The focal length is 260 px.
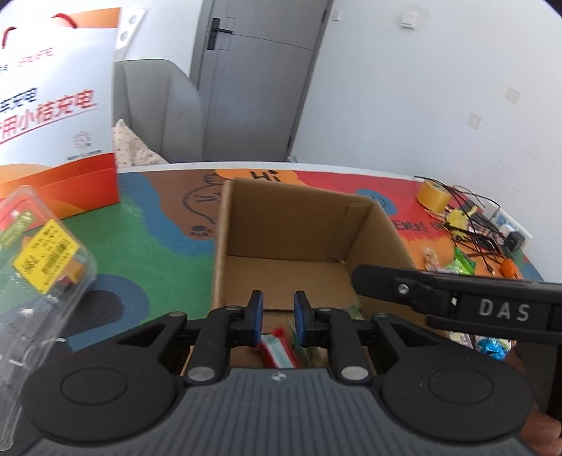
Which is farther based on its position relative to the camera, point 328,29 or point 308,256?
point 328,29

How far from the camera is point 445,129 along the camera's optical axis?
0.837 m

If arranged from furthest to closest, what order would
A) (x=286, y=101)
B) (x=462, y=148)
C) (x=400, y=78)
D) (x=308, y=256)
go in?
1. (x=286, y=101)
2. (x=400, y=78)
3. (x=462, y=148)
4. (x=308, y=256)

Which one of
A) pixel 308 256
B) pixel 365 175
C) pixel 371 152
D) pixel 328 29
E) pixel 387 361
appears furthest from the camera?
pixel 328 29

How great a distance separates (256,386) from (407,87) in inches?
52.01

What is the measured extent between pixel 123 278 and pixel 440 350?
0.280 metres

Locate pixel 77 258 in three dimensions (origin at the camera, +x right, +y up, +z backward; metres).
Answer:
(-0.185, -0.021, -0.188)

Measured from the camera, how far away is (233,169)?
0.465 m

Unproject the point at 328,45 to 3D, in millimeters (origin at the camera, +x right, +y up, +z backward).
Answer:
(353, 1340, -1467)

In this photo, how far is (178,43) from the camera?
49.62 inches

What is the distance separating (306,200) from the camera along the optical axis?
0.257 m

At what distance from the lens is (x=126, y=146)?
643 millimetres

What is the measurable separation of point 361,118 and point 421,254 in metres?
1.152

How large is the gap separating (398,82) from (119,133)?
1.201m

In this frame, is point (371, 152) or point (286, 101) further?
point (286, 101)

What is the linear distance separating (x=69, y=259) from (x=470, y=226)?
0.754 meters

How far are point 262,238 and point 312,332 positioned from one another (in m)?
0.189

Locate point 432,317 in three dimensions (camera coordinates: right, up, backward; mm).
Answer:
(63, -34, -90)

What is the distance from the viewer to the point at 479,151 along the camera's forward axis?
27.85 inches

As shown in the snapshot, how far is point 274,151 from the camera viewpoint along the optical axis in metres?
2.106

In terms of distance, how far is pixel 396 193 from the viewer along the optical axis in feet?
1.850

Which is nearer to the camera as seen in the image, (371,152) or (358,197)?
(358,197)

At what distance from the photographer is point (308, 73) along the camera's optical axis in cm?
170.0
